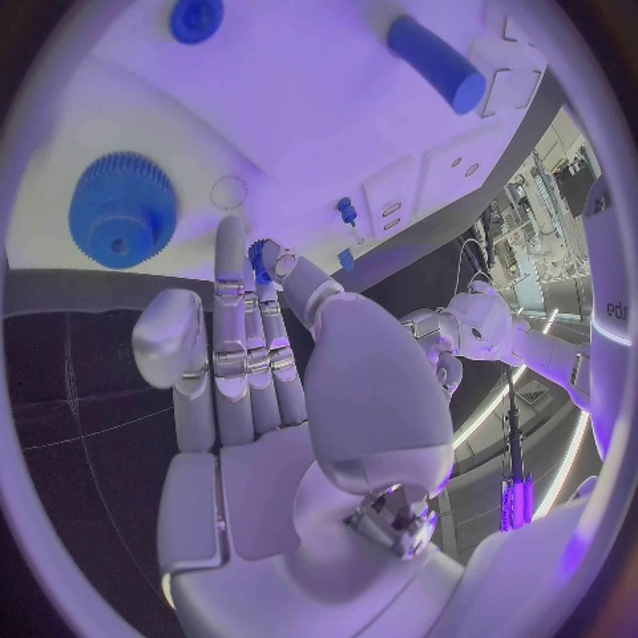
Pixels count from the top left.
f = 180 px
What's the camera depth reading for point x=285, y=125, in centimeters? 6.2 centimeters
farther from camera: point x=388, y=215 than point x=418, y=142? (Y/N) Y
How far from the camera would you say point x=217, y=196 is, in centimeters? 8.9 centimeters
